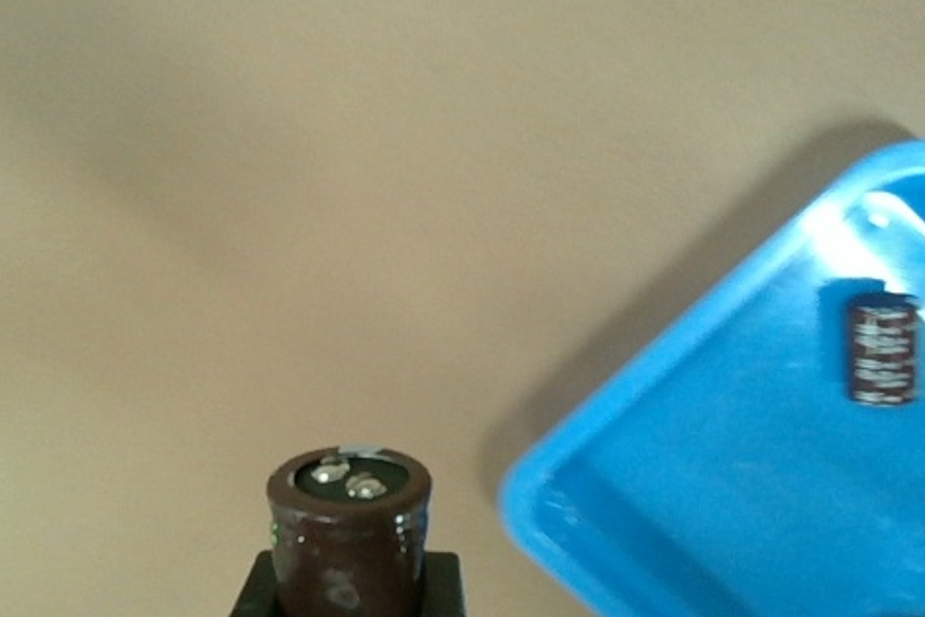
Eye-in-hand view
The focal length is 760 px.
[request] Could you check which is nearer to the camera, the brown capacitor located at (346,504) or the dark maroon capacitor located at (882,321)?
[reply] The brown capacitor.
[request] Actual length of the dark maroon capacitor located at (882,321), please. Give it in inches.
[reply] 2.0 inches.
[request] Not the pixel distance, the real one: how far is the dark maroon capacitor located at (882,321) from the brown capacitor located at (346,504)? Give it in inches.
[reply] 11.6 inches.
